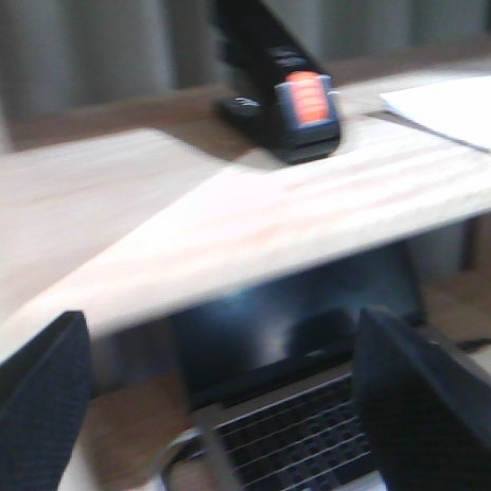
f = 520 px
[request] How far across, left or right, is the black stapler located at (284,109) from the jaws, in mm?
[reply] Right: 38 millimetres.
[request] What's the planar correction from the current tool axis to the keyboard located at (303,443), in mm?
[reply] Right: 82 millimetres / down: 321 millimetres.
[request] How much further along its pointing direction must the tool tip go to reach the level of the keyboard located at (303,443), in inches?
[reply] Approximately 11.4 inches.
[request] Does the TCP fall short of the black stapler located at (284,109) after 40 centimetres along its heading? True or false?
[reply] False.
